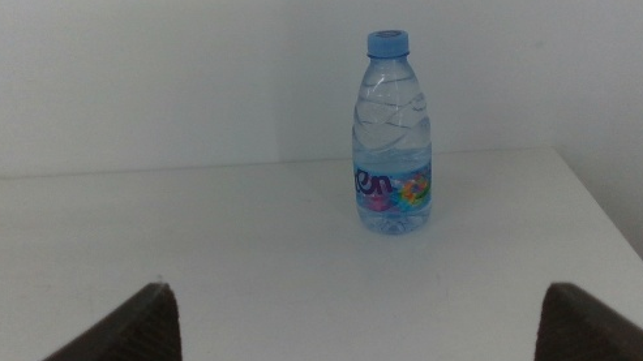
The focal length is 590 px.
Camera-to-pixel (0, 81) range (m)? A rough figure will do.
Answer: 0.63
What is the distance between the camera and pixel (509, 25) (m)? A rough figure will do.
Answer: 0.58
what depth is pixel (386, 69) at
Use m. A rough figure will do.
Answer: 0.46
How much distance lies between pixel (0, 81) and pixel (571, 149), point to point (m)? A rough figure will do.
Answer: 0.61
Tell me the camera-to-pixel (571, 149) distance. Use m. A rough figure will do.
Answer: 0.64
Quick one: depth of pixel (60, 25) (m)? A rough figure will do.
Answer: 0.60
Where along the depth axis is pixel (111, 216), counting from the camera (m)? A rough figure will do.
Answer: 0.58
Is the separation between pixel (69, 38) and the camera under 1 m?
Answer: yep
